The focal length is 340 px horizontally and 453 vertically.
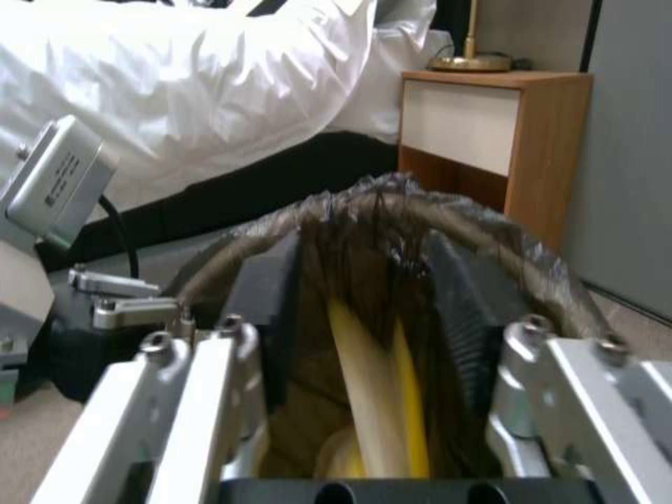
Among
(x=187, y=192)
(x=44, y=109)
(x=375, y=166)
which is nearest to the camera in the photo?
(x=44, y=109)

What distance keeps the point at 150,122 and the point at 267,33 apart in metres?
0.278

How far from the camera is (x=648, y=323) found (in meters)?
0.836

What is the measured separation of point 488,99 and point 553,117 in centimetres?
14.7

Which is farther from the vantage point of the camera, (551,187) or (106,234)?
(551,187)

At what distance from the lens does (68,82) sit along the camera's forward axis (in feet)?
1.863

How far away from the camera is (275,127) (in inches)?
30.00

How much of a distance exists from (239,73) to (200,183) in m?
0.191

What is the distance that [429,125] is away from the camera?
3.072 ft

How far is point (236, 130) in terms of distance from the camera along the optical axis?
72.2 cm

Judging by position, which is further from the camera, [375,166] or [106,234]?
[375,166]

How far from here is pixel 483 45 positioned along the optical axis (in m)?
1.052

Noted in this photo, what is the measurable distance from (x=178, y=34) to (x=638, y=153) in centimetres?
105.4

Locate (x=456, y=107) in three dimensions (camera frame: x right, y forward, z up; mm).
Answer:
(301, 853, 274)

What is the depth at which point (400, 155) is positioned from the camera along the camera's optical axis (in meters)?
1.029

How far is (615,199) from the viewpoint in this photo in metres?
0.873

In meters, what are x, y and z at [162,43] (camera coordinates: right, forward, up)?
(-0.326, 0.633, 0.295)
